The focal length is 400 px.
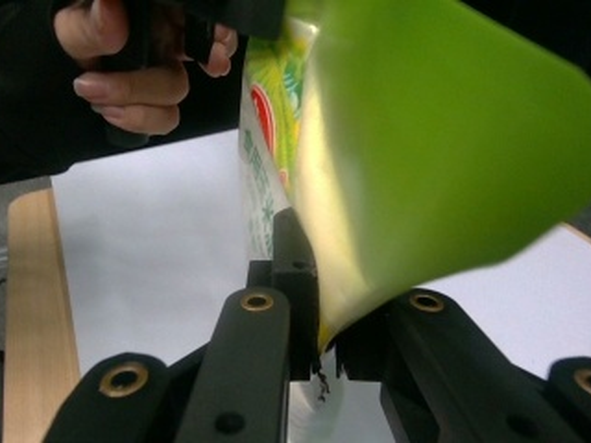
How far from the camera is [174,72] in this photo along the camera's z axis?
200mm

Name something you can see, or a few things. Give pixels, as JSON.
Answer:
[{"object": "green film", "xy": [442, 139]}]

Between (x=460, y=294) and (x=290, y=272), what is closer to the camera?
(x=290, y=272)

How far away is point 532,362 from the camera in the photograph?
32.8cm

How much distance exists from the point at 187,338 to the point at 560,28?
4.855 ft

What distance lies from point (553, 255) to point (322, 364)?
1.390ft

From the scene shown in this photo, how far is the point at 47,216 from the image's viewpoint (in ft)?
1.525

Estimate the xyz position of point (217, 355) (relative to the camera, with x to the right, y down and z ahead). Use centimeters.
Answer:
(-1.2, 2.0, 6.0)

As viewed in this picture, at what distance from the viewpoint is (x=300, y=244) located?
0.092 meters

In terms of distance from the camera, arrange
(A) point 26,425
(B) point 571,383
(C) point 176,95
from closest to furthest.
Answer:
(B) point 571,383
(C) point 176,95
(A) point 26,425

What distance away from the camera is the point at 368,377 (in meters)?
0.085

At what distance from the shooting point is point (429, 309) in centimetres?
7.5

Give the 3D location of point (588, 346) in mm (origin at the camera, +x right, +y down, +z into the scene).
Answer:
(243, 104, 342)

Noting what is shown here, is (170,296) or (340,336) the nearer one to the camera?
(340,336)

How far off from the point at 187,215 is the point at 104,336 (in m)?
0.165

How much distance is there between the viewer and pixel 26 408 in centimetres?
29.6

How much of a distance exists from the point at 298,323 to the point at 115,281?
1.112 feet

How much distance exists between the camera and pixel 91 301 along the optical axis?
1.162ft
